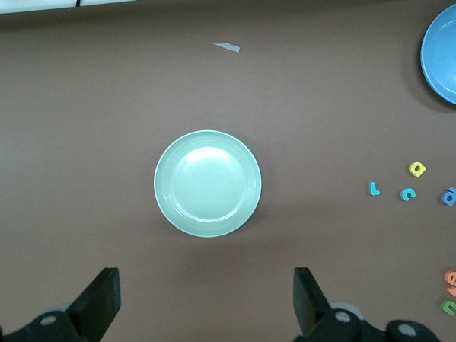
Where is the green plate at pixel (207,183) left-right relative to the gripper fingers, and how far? 2.6 cm to the left.
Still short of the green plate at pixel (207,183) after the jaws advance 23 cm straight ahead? Yes.
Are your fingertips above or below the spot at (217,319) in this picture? Above.
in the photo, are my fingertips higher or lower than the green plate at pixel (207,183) Lower.
